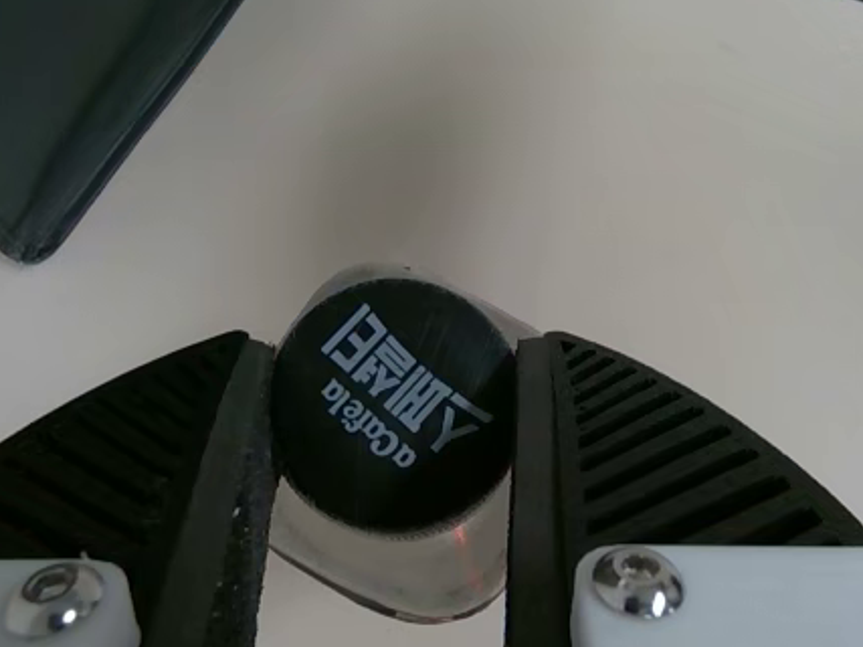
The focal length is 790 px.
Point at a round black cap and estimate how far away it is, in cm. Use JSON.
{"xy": [395, 373], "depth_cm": 11.9}
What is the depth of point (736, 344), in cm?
30.6
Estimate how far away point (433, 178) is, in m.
0.34
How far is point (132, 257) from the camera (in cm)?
32.5
